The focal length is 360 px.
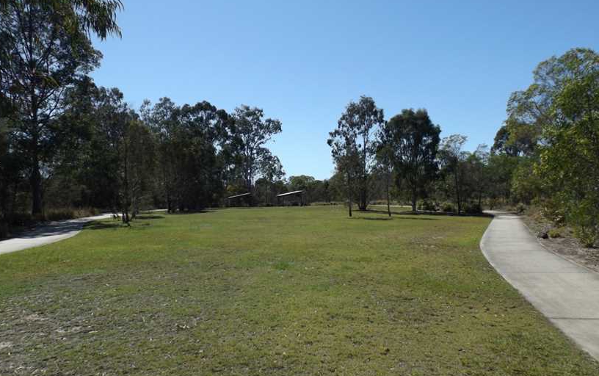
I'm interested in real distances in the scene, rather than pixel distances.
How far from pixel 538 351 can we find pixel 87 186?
174ft

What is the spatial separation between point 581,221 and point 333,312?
32.2 feet

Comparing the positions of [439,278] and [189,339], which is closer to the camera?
[189,339]

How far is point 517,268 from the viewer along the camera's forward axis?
9.27 m

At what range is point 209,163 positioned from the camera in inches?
2283

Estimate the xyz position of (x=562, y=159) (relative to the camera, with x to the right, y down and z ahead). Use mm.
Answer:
(7649, -820, 10579)

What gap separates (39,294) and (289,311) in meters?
4.90

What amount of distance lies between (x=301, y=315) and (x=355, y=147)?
37.2 m

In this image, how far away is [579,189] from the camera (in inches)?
451

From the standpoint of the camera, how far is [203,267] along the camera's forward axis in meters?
9.31

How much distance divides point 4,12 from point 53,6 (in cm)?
64

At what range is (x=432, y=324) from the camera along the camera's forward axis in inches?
205

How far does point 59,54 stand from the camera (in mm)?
28013

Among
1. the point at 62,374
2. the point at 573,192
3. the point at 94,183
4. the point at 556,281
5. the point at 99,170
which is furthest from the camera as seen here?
the point at 94,183

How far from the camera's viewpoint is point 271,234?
58.6ft

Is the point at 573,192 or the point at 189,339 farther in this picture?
the point at 573,192

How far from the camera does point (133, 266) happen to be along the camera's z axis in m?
9.42

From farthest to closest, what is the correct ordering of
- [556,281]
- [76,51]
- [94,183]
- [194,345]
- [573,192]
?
[94,183] > [573,192] > [556,281] > [76,51] > [194,345]

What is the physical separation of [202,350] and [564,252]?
11847 millimetres

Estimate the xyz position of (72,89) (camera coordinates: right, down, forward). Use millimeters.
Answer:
(-19802, -8599, 31113)

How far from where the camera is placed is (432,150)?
49554 millimetres

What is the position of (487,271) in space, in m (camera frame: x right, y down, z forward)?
(4.64, 2.07, 8.97)
